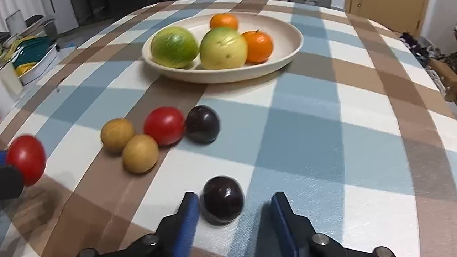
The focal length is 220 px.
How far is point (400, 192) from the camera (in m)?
0.13
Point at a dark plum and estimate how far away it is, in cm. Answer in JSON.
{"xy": [224, 199], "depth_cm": 11.4}
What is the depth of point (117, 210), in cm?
13.0
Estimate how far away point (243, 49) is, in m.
0.19
